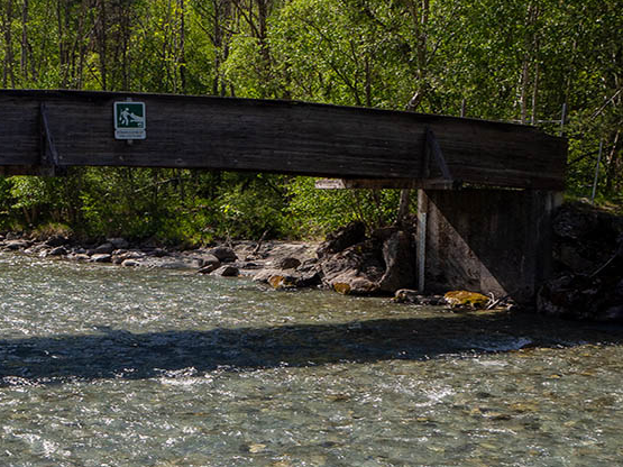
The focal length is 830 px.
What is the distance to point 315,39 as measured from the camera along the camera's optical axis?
76.1ft

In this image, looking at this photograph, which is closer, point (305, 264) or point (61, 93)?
point (61, 93)

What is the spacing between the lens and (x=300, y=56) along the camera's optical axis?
77.2 ft

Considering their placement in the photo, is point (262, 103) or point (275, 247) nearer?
point (262, 103)

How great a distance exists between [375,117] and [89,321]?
7490 mm

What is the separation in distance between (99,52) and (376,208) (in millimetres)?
22511

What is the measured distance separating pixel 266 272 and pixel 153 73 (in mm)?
25206

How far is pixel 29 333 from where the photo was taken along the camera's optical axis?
12289 millimetres

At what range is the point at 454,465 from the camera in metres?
7.40

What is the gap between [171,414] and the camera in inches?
331

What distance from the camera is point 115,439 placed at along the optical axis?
7.44 m

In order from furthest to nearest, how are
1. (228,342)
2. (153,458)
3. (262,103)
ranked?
(262,103) → (228,342) → (153,458)

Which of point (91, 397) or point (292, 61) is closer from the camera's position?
point (91, 397)

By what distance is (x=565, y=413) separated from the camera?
9.46 meters

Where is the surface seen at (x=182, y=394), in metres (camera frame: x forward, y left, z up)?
(9.28, 1.45, -1.82)

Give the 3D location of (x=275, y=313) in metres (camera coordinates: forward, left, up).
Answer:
(15.33, 0.68, -1.46)

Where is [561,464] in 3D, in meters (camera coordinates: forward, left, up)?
(7.68, -2.09, -1.97)

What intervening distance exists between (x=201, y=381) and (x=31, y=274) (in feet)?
36.7

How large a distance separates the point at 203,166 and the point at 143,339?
455cm

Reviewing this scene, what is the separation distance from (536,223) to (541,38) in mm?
5248

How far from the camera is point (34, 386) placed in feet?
30.2

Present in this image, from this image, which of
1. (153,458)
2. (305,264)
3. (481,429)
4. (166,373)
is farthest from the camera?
(305,264)

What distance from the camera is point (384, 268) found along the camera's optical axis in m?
19.7
